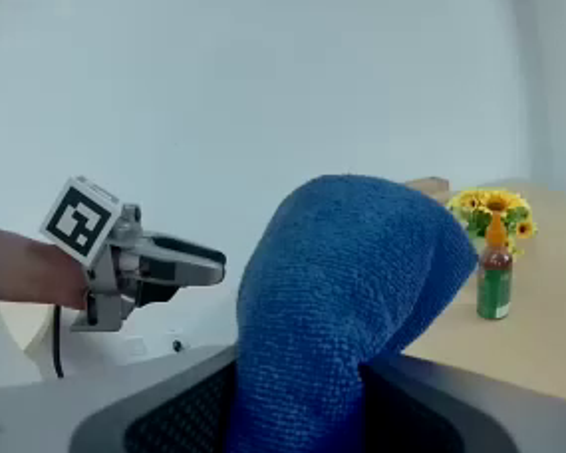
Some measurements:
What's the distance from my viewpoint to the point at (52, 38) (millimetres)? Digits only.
848
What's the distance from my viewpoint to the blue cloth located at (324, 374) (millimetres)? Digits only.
78
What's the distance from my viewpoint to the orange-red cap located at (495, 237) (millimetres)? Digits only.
406
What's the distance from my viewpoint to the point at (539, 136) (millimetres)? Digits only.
1085
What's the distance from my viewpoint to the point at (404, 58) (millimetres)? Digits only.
970
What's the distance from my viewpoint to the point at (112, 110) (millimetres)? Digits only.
947
